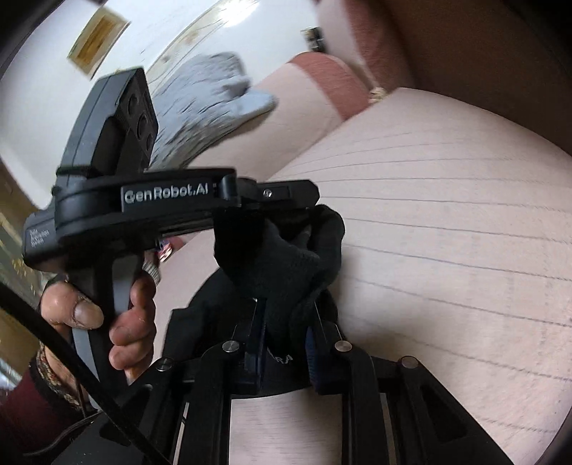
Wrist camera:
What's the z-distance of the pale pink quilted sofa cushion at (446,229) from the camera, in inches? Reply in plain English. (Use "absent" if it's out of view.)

Roughly 6.4 inches from the viewpoint.

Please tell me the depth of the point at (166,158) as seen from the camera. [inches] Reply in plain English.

Somewhere near 21.0 inches.

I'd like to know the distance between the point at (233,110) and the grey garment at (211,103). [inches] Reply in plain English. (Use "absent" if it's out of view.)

Roughly 2.4 inches in a straight line.

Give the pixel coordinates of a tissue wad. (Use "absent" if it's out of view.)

absent

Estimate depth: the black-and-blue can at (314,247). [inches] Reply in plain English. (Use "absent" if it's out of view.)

absent

